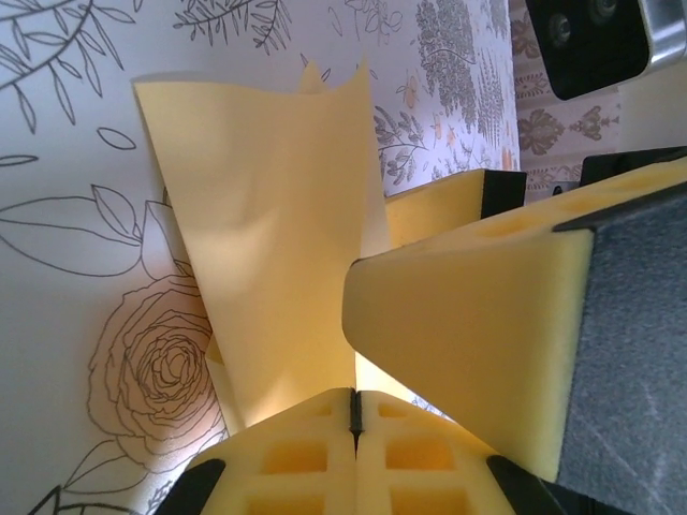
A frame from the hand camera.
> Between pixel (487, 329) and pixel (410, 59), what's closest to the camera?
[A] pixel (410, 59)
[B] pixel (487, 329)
[B]
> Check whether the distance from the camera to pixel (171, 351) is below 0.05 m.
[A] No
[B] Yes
[A]
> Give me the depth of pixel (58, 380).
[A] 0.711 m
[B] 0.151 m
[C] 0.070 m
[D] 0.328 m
[C]
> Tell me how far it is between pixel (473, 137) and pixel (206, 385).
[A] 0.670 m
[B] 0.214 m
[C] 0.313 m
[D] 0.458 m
[C]
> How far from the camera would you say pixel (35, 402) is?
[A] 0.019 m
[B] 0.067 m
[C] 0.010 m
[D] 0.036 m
[B]
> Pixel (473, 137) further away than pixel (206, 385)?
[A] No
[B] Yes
[B]
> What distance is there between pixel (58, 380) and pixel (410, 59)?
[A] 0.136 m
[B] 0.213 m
[B]
